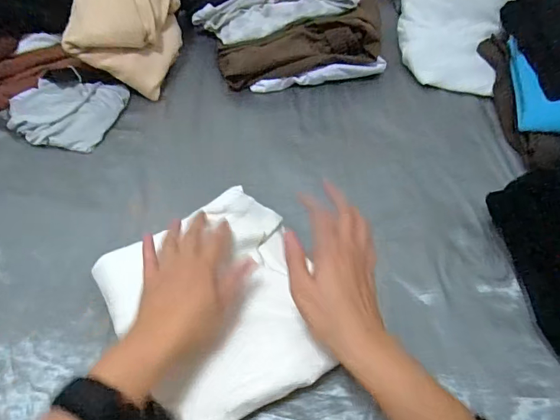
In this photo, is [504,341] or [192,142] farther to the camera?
[192,142]

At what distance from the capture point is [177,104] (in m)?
0.700

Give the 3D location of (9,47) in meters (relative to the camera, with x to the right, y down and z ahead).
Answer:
(-0.444, -0.267, 0.688)

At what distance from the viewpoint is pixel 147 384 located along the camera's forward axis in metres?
0.305

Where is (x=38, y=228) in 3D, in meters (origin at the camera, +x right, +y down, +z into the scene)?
(-0.312, 0.024, 0.541)

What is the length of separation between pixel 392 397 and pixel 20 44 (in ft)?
2.476

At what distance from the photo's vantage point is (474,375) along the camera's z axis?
1.516 feet

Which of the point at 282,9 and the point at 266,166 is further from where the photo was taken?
the point at 282,9

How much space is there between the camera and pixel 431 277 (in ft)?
1.737

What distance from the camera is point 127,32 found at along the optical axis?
65.3 centimetres

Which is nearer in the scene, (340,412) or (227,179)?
(340,412)

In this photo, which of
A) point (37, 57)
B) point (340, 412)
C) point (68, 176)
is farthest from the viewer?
point (37, 57)

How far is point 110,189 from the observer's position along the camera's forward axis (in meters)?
0.589

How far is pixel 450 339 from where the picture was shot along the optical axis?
1.584ft

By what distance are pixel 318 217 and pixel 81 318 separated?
0.969 ft

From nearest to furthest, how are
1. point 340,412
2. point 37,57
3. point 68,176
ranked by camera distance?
1. point 340,412
2. point 68,176
3. point 37,57

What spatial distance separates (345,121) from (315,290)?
418 mm

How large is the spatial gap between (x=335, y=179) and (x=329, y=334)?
1.071 ft

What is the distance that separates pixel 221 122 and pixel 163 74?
140mm

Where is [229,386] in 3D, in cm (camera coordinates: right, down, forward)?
(-4.7, 16.2, 39.3)

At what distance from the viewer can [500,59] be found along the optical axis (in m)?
0.794

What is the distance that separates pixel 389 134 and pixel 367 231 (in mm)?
332

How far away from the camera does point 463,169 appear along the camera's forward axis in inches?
25.34
